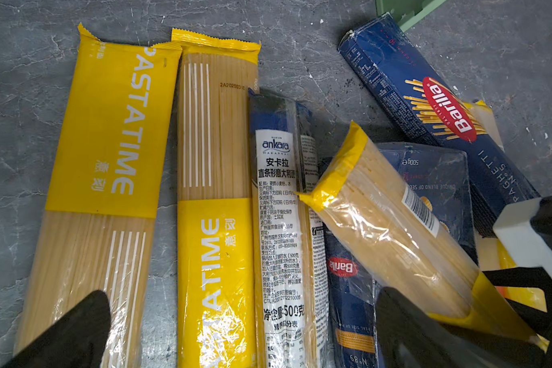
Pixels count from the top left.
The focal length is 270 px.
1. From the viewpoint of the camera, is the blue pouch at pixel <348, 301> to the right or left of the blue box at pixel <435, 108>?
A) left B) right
A
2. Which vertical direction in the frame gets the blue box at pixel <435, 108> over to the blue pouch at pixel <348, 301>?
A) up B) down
B
